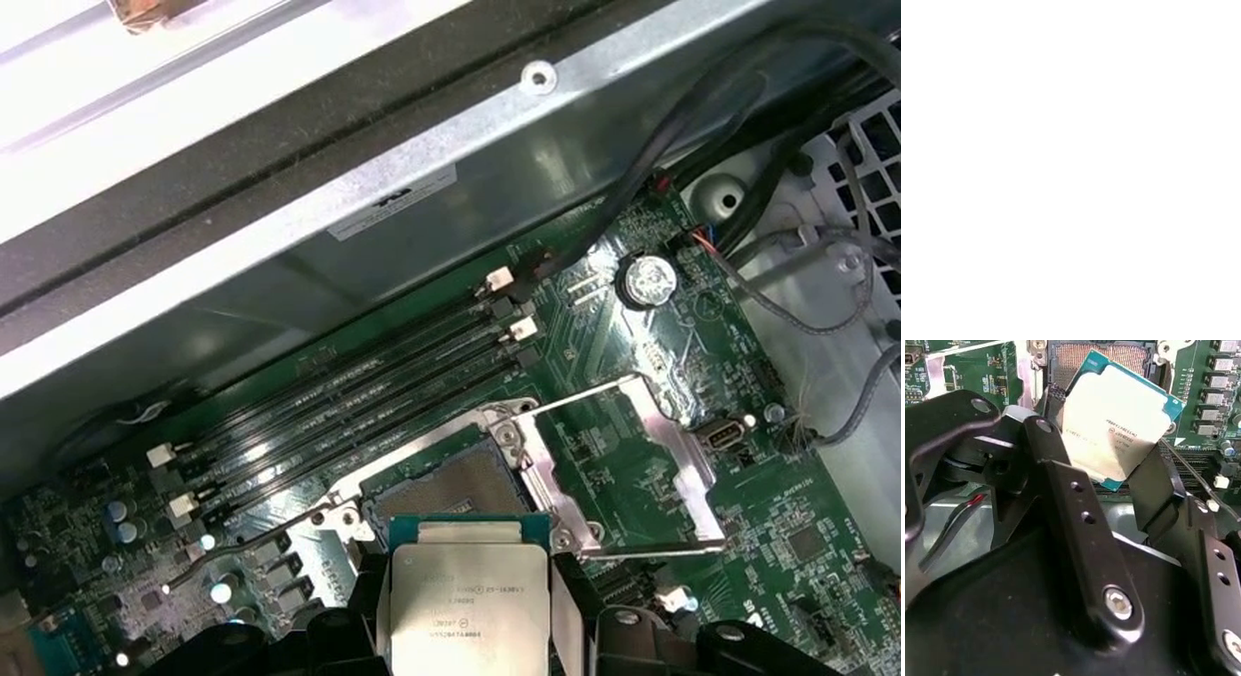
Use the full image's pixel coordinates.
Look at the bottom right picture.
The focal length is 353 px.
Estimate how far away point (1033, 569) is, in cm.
7.1
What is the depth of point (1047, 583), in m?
0.07
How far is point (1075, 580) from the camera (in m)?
0.07
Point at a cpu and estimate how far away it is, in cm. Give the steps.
Pixel: (1119, 423)
Opposite edges: (1065, 395), (1152, 449)
Size in the image = √((1152 - 1065)² + (449 - 395)²) = 102 px
Actual size ≈ 4.5 cm
Depth = focal length · actual size / size in the image = 353 · 4.5 / 102 = 15.6 cm
